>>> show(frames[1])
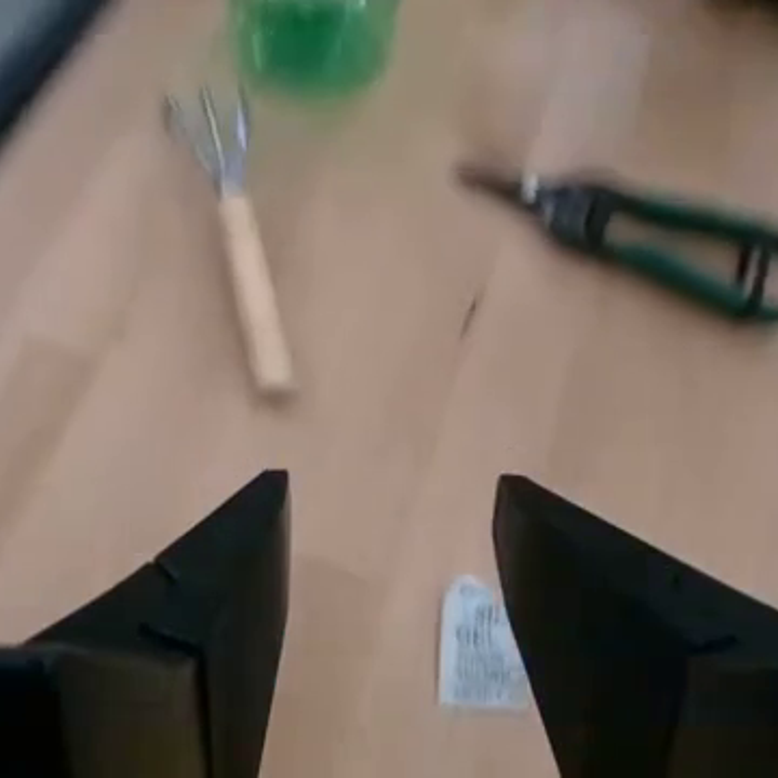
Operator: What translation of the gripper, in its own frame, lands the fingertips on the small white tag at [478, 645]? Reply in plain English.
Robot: The arm brings its fingertips to the small white tag at [478, 645] by translating the gripper 4.2 cm right, 12.3 cm down and 11.1 cm forward.
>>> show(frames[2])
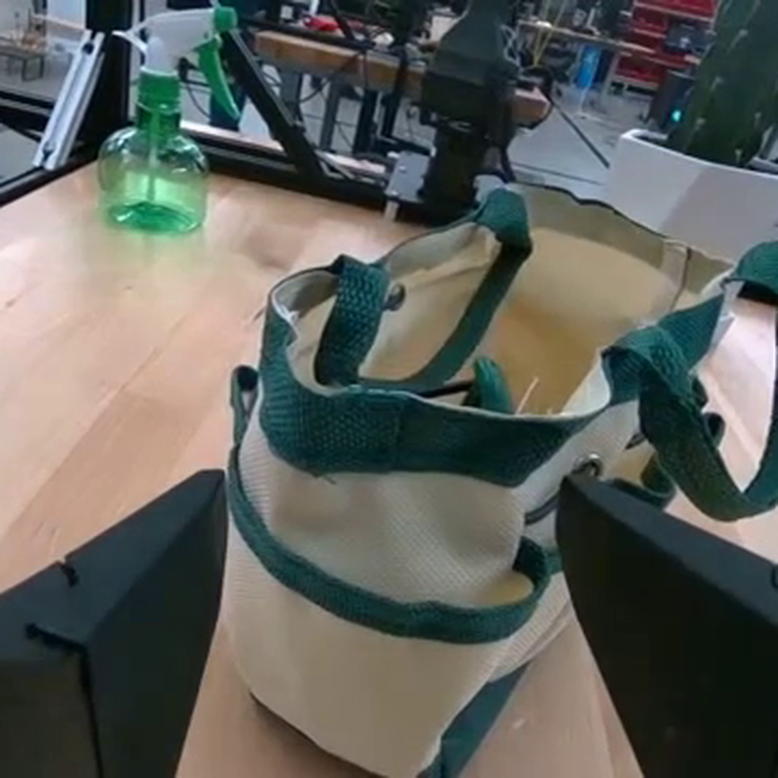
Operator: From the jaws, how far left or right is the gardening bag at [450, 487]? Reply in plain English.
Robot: Compared with the fingertips, the gardening bag at [450, 487] sits off to the side by 1.1 cm right.
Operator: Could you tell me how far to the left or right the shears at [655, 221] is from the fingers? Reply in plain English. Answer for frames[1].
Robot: The side offset from the fingertips to the shears at [655, 221] works out to 14.3 cm right.
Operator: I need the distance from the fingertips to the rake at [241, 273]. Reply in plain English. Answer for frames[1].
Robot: The rake at [241, 273] lies roughly 21.1 cm from the fingertips.
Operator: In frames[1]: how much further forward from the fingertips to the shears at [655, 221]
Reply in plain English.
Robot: The fingertips would come level with the shears at [655, 221] after a forward move of 24.6 cm.
